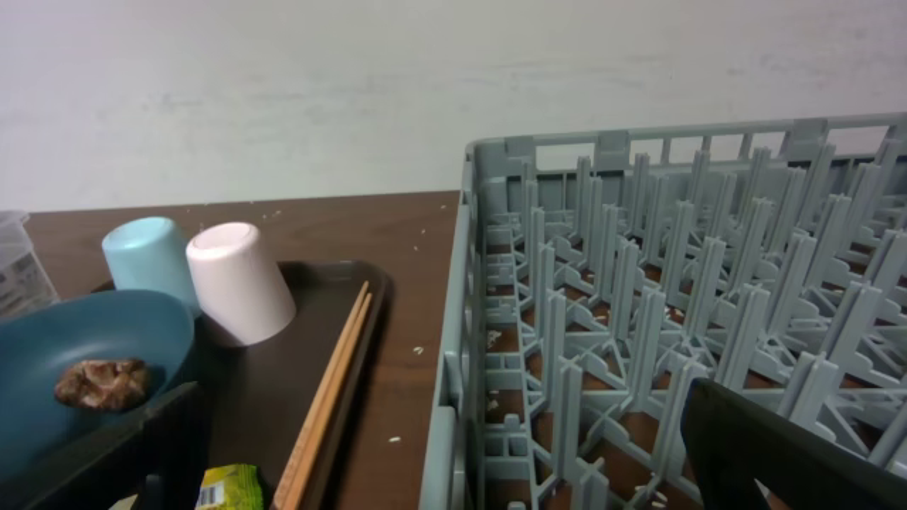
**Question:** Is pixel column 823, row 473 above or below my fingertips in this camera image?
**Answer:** below

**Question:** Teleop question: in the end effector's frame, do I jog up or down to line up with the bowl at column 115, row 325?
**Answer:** down

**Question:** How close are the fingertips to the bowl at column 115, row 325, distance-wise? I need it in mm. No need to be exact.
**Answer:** 386 millimeters

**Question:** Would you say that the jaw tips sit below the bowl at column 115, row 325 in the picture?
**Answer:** yes

